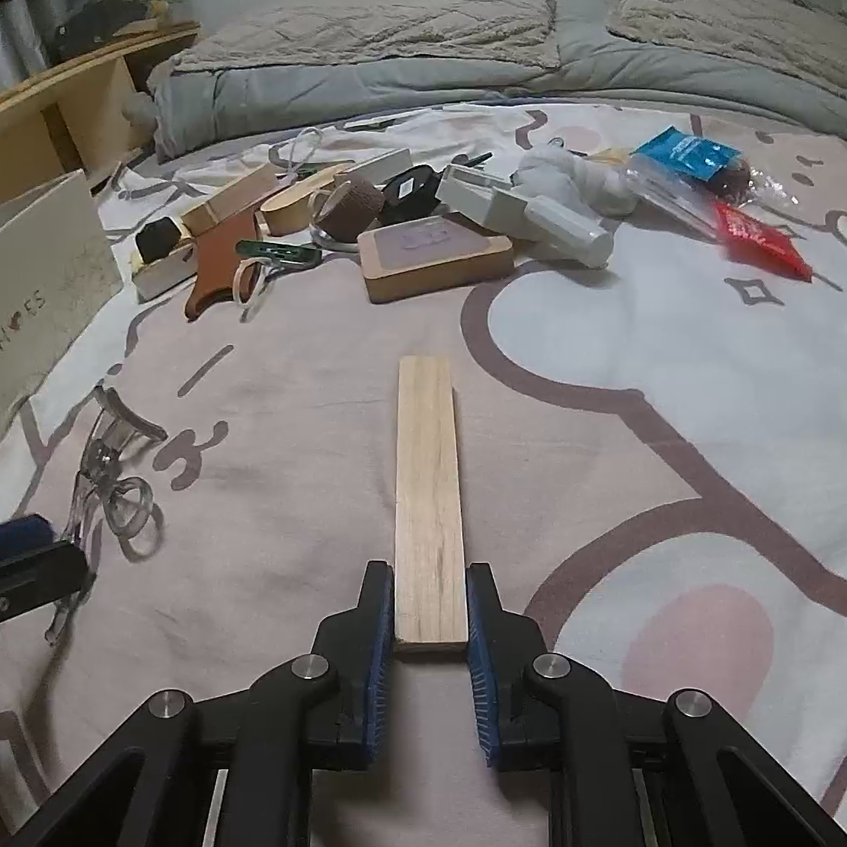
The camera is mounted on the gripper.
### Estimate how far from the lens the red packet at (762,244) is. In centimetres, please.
18.6 centimetres.

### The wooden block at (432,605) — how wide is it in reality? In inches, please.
Best guess: 0.7 inches.

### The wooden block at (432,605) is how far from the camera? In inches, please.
I'd say 4.3 inches.

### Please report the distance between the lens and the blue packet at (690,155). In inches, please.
Estimated at 9.3 inches.

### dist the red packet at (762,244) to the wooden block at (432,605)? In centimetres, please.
24.4 centimetres

